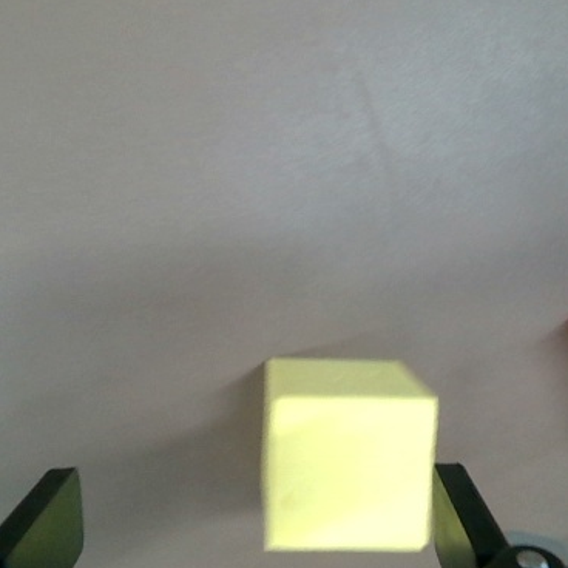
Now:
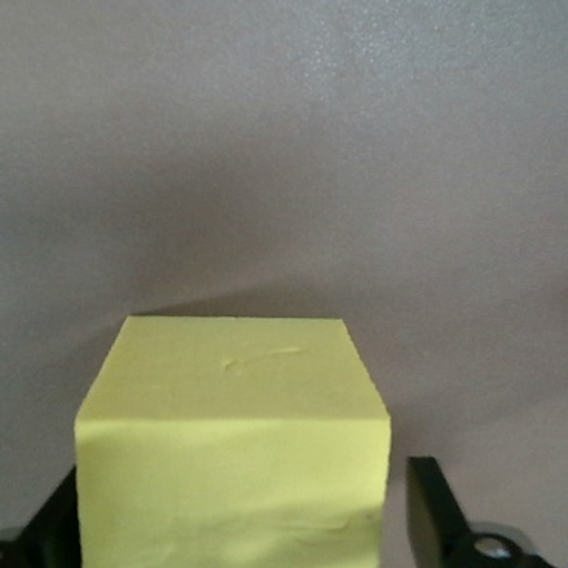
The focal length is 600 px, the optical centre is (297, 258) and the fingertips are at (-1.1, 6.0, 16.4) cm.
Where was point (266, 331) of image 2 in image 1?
[353, 365]
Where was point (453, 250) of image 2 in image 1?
[461, 319]
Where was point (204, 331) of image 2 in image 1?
[320, 365]
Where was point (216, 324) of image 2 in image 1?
[325, 362]
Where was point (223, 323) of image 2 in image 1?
[329, 361]
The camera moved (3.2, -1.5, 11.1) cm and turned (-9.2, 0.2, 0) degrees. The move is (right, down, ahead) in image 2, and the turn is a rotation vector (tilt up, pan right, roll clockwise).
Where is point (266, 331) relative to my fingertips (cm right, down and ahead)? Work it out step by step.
In image 1: (353, 365)
Lens distortion: small
With the camera's turn undone = (353, 365) rotated by (9.2, -0.2, 0) degrees = (350, 268)
Parallax in x = 350 - 266 = 84 px
Pixels from centre = 350 - 297 = 53 px
Depth = (focal length * move right - pixels from centre * move ahead) / parallax = (600 * 3.2 - 53 * 11.1) / 84 = (1920 - 588.3) / 84 = 1331.7 / 84 = 15.9 cm
Right of the camera = (x - centre x) * depth / focal length = (266 - 297) * 15.9 / 600 = -0.8 cm
Down from the camera = (y - centre y) * depth / focal length = (331 - 258) * 15.9 / 600 = 1.9 cm
From the fingertips = (right, down, depth) - fingertips = (-0.8, 1.9, 15.9) - (-1.1, 6.0, 16.4) = (0.3, -4.1, -0.5) cm
Between the fingers? no
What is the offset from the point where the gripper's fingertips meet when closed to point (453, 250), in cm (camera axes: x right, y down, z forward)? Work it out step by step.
In image 1: (461, 319)
Lens distortion: small
With the camera's turn undone = (461, 319) rotated by (9.2, -0.2, 0) degrees = (458, 222)
Parallax in y = 222 - 250 = -28 px
Pixels from centre = 222 - 258 = -36 px
Depth = (focal length * move down - pixels from centre * move ahead) / parallax = (600 * (-1.5) - (-36) * 11.1) / (-28) = (-900 - (-399.6)) / (-28) = -500.4 / (-28) = 17.9 cm
Right of the camera = (x - centre x) * depth / focal length = (453 - 297) * 17.9 / 600 = 4.7 cm
Down from the camera = (y - centre y) * depth / focal length = (250 - 258) * 17.9 / 600 = -0.2 cm
From the fingertips = (right, down, depth) - fingertips = (4.7, -0.2, 17.9) - (-1.1, 6.0, 16.4) = (5.8, -6.2, 1.5) cm
Between the fingers? no
